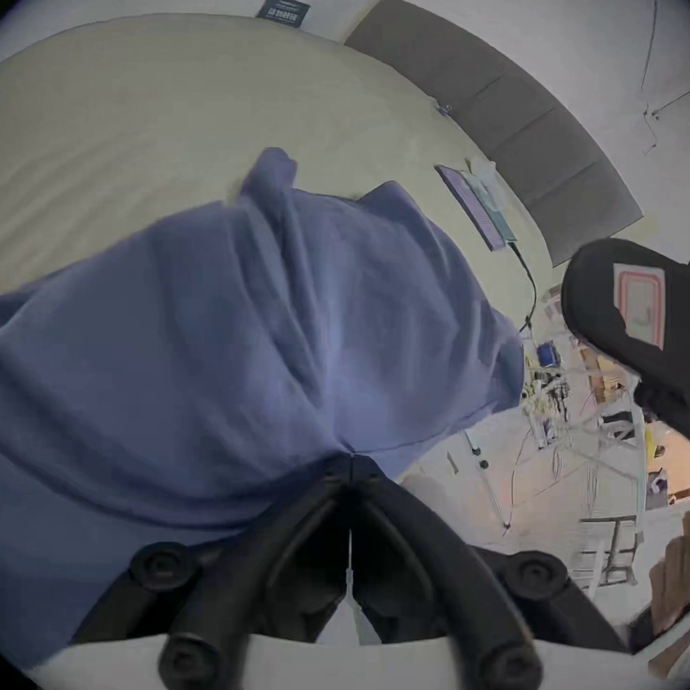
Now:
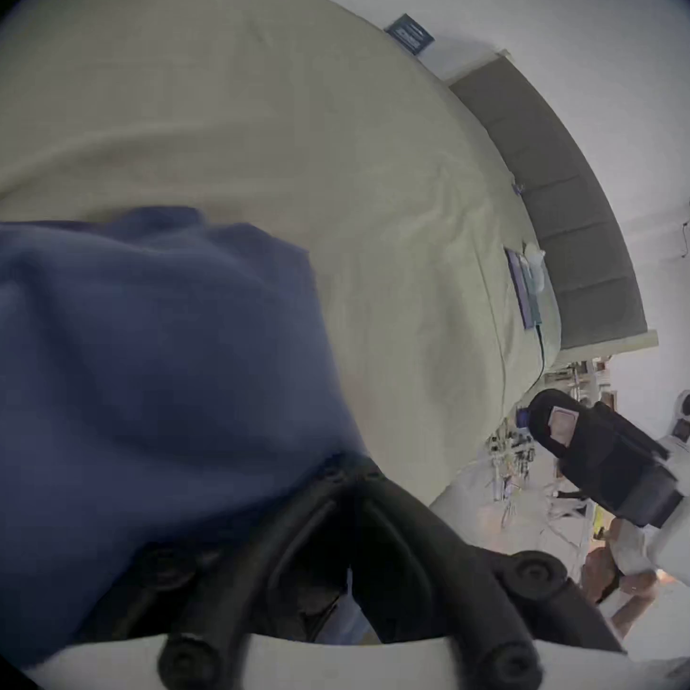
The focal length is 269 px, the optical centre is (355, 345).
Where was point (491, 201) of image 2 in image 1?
[401, 121]
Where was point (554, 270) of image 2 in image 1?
[514, 179]
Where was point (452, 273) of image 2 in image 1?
[306, 190]
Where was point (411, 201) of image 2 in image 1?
[221, 135]
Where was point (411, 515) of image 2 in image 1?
on the gripper
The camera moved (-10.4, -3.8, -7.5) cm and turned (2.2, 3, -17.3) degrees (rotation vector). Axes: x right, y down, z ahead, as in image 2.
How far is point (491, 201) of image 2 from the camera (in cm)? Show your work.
In image 1: (401, 121)
Lens distortion: too large to triangulate
Depth ≈ 43.5 cm
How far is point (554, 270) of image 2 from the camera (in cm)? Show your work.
In image 1: (514, 179)
Lens distortion: too large to triangulate
Depth ≈ 61.2 cm
